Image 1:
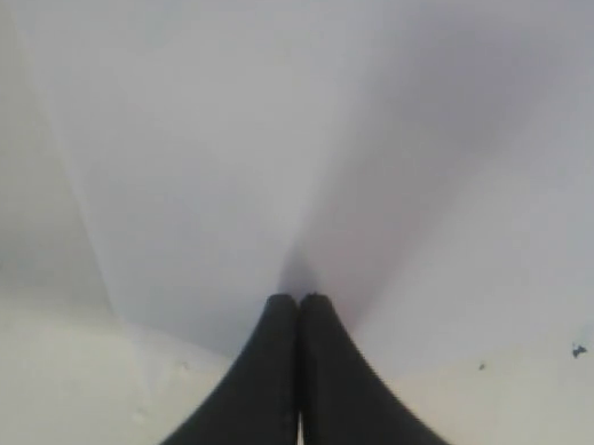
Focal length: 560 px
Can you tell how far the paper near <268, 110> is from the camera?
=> 11.5 centimeters
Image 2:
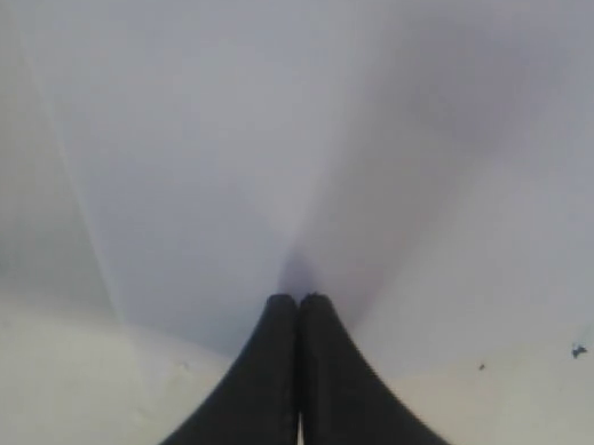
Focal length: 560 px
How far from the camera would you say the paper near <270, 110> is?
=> 11.5 centimeters
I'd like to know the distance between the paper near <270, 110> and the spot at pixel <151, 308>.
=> 4.9 centimeters
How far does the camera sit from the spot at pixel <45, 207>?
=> 11.6 centimeters
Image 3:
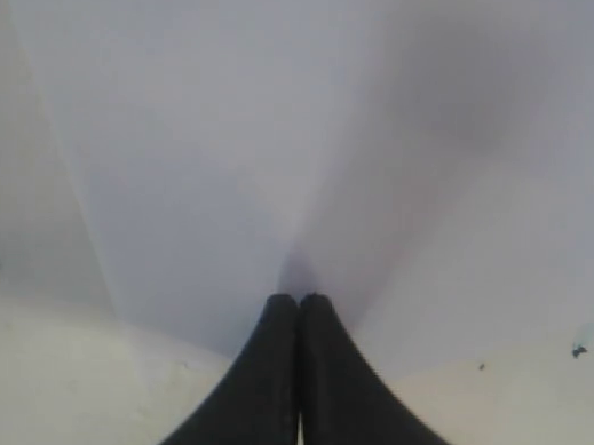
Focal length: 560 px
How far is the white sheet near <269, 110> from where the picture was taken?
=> 11.5 centimeters
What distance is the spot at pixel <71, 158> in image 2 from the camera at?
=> 11.4 centimeters
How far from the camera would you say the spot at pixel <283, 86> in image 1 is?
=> 11.4 centimeters
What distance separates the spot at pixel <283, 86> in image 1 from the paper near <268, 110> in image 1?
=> 0.6 centimeters
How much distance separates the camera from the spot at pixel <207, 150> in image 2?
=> 11.6 centimeters
